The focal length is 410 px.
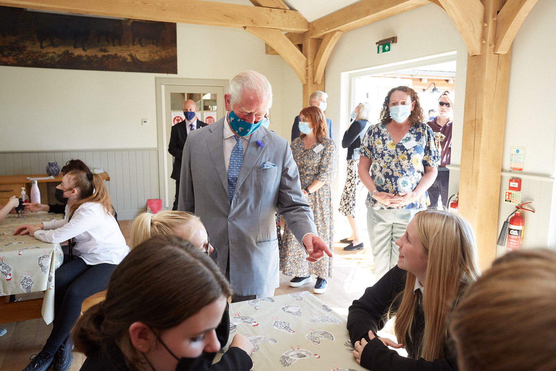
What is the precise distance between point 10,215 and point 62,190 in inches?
31.3

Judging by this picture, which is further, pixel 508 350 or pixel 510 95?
pixel 510 95

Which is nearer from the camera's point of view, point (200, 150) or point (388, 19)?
point (200, 150)

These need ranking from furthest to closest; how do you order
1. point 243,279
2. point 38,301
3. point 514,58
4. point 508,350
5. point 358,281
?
point 358,281, point 514,58, point 38,301, point 243,279, point 508,350

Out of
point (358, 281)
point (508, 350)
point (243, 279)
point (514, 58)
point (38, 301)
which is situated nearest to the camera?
point (508, 350)

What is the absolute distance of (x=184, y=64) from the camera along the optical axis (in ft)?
21.3

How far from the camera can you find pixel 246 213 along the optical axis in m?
1.81

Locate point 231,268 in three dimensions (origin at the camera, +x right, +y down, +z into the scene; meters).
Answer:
(-0.21, 0.37, 1.81)

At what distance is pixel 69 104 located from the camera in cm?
598

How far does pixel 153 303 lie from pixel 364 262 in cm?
376

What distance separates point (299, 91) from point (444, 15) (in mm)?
3048

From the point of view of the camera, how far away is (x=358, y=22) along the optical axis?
4.45 metres

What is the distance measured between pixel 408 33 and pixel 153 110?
4040 millimetres

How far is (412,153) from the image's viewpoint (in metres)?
2.69

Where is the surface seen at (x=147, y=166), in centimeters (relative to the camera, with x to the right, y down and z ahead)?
(-208, -30, 650)

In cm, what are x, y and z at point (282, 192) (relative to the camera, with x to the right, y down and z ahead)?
(2, 3, 191)

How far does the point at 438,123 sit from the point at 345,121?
1.34 meters

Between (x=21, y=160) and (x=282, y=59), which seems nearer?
(x=21, y=160)

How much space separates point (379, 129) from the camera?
2.81 metres

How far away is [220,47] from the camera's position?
668 centimetres

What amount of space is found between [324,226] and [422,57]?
187 centimetres

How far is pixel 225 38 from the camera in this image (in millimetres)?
6684

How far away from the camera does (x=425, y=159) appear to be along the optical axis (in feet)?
8.99
